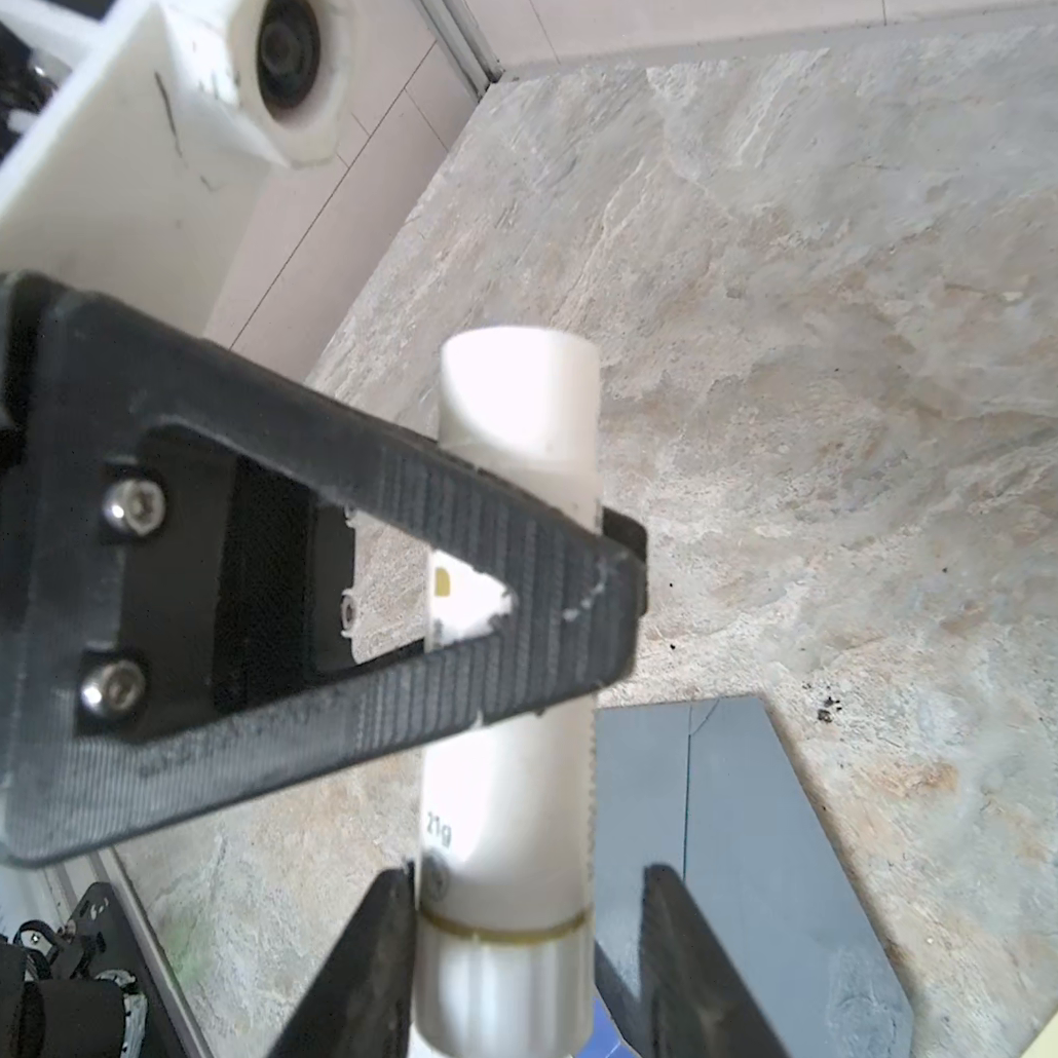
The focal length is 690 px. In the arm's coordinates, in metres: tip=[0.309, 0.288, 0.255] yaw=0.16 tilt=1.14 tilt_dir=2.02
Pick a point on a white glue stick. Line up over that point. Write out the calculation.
White glue stick: pixel (517, 448)
Going straight down, the gripper lands at: (502, 911)
Gap right in the image ≈ 0.018 m
Gap up in the image ≈ 0.050 m
Image right, in the arm's axes = (cos(yaw), sin(yaw)) = (cos(0.16), sin(0.16)) = (0.987, 0.159)
Image up, in the arm's axes = (-sin(yaw), cos(yaw)) = (-0.159, 0.987)
Move = gap right × image right + gap up × image up = 0.018 × (0.987, 0.159) + 0.050 × (-0.159, 0.987) = (0.010, 0.052) m
New position = tip + move = (0.309, 0.288) + (0.010, 0.052) = (0.319, 0.340) m
Distance to move = √(0.010² + 0.052²) = 0.053 m
Lined up already (within 0.02 m)? 0.053 ≥ 0.02, so no
